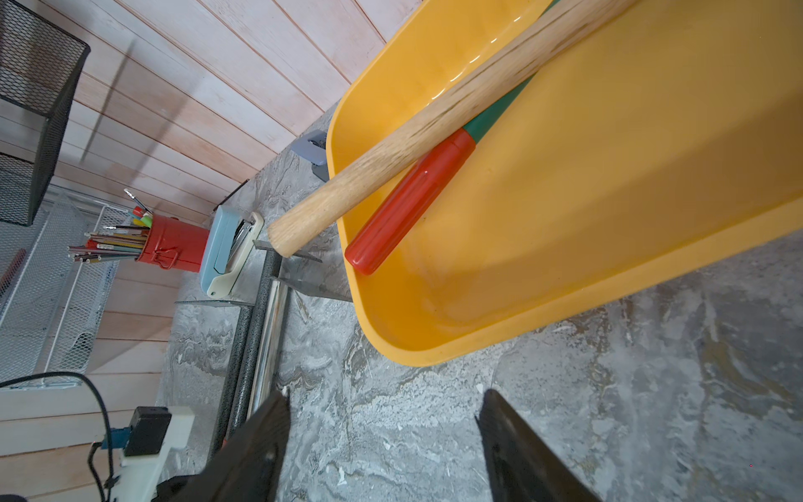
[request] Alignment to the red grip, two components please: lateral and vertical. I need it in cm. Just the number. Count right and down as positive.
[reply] [+1.1, -2.8]
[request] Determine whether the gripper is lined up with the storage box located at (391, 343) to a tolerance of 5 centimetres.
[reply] Yes.
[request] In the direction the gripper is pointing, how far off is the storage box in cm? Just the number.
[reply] 6.6
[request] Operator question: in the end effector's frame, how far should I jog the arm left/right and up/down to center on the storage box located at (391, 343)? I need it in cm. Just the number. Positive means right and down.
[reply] [+0.3, +3.7]
